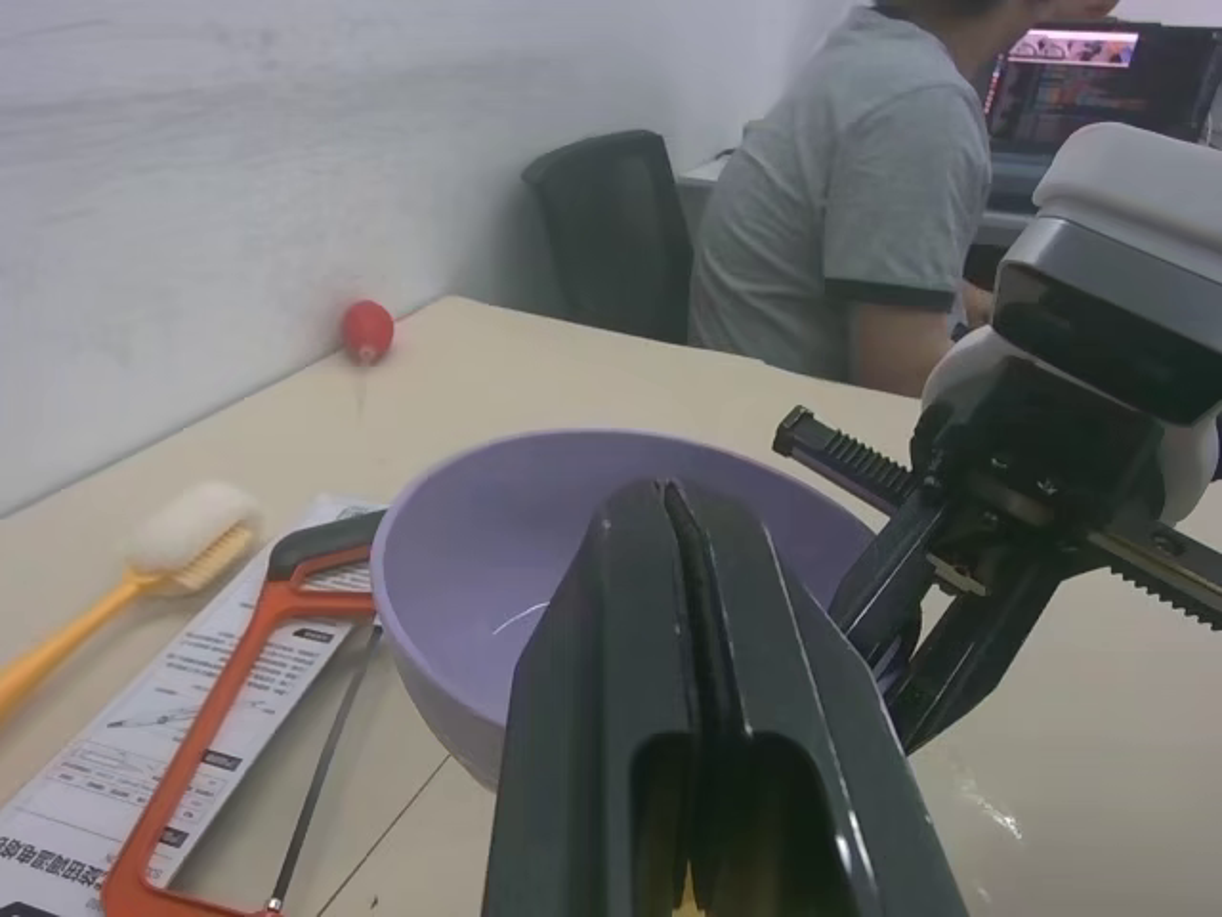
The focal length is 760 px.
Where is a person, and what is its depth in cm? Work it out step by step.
Position in the image: (860, 172)
Opposite edges: (773, 108), (984, 211)
Span in the image = sqrt((984 - 773)**2 + (211 - 108)**2) = 235 px
Actual span ~ 25.9 cm
Distance from the camera = focal length * actual span / span in the image = 760 * 25.9 / 235 = 83.8 cm
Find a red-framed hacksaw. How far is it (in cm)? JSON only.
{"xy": [287, 614], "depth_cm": 40.5}
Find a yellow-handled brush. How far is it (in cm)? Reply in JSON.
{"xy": [172, 543], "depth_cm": 44.2}
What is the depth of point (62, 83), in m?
0.508
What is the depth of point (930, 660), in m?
0.155
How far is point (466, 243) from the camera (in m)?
0.888
